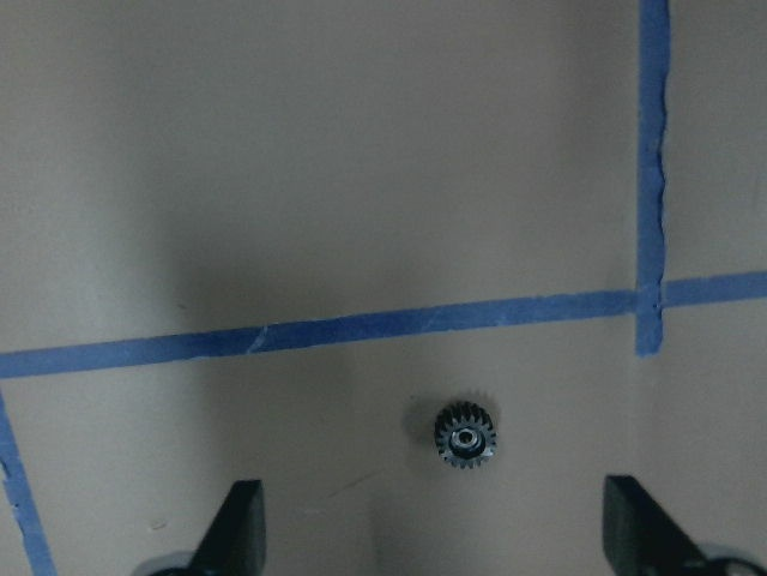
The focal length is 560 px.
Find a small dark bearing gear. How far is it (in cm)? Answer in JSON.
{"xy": [464, 435], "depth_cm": 20.6}
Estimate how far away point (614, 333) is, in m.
0.201
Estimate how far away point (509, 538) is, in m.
0.224
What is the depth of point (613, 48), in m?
0.176
